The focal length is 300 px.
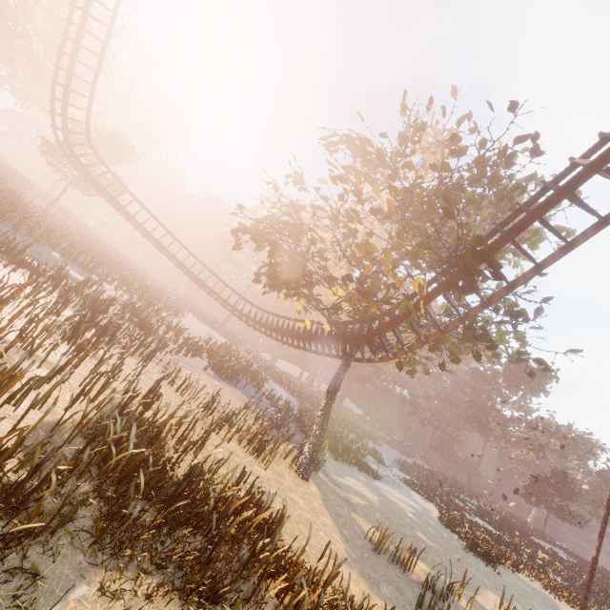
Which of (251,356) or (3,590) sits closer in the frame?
(3,590)

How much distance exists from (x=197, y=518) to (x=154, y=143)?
65961mm

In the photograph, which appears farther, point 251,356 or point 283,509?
point 251,356

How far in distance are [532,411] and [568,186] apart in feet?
224

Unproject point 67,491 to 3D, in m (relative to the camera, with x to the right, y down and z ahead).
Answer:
(-4.33, 3.39, 5.55)

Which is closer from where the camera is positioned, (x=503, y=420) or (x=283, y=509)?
(x=283, y=509)

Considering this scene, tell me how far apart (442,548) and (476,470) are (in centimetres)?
5010

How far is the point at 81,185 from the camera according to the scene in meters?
34.9

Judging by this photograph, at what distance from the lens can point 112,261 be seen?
3017 centimetres

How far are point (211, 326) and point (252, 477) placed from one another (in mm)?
33433

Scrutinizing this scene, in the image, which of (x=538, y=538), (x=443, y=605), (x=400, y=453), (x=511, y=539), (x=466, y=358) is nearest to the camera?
(x=443, y=605)

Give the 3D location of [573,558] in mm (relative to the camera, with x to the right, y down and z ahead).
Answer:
(33785, 31865, 38406)

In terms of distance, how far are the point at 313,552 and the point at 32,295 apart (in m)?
13.4

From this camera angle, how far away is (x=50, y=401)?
726 centimetres

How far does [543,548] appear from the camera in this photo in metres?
31.8

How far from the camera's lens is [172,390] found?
1306cm

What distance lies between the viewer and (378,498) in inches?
774

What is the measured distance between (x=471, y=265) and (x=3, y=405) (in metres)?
12.6

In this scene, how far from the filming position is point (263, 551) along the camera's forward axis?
768 cm

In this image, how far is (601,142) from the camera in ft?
30.1

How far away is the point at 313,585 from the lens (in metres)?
7.82

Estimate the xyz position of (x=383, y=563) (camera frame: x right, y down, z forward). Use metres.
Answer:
(3.02, 9.95, 11.73)

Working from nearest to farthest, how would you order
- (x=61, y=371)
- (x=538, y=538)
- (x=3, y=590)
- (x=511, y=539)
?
1. (x=3, y=590)
2. (x=61, y=371)
3. (x=511, y=539)
4. (x=538, y=538)
